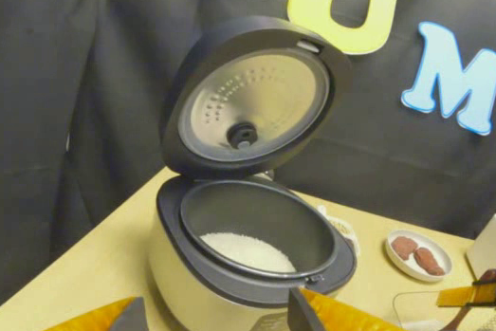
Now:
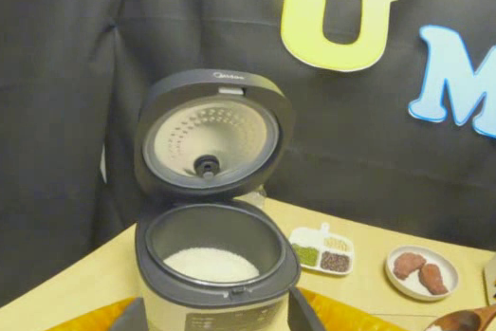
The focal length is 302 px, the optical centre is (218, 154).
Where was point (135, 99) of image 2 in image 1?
[116, 62]
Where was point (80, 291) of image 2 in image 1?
[75, 293]
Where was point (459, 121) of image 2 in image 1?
[445, 114]
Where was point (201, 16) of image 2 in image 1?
out of view
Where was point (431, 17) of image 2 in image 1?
[430, 15]
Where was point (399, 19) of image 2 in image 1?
[402, 12]
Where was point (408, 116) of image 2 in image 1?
[400, 104]
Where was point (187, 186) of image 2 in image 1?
[213, 158]
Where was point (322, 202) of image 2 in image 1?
[308, 185]
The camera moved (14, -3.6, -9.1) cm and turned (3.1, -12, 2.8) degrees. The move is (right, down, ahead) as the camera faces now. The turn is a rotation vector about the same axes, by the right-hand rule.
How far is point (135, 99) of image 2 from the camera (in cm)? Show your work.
Same point in image 1: (116, 62)
Lens distortion: too large to triangulate
Depth by eye ≈ 100.1 cm
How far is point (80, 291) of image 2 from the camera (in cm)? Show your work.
Same point in image 1: (75, 293)
Lens distortion: too large to triangulate
Depth by eye ≈ 46.2 cm
